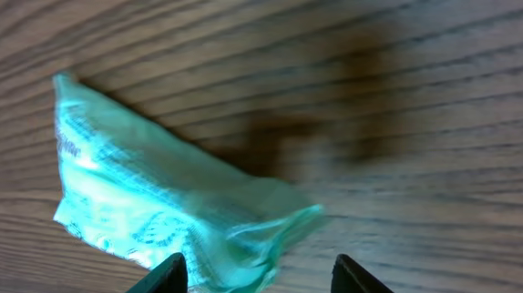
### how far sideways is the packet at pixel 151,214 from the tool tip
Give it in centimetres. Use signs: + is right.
-4.3

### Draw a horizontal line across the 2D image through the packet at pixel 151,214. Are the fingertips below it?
yes

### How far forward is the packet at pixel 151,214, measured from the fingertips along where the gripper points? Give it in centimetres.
2.8

